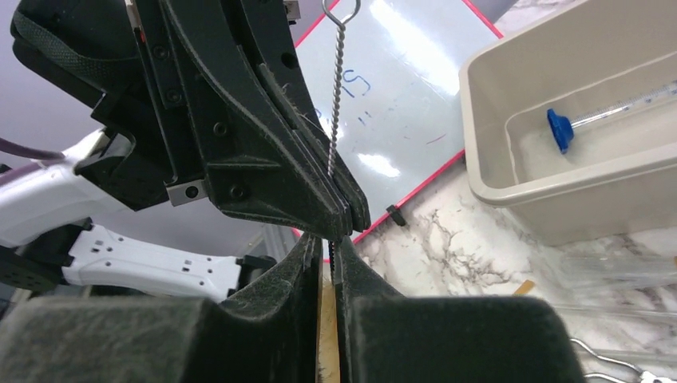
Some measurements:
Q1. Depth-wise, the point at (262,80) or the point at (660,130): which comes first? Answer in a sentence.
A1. In the comparison between the point at (262,80) and the point at (660,130), the closer to the camera is the point at (262,80).

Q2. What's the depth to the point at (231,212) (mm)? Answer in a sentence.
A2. The point at (231,212) has a depth from the camera of 160 millimetres.

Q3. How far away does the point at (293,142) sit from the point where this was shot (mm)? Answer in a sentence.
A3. Measured from the camera, the point at (293,142) is 126 millimetres away.

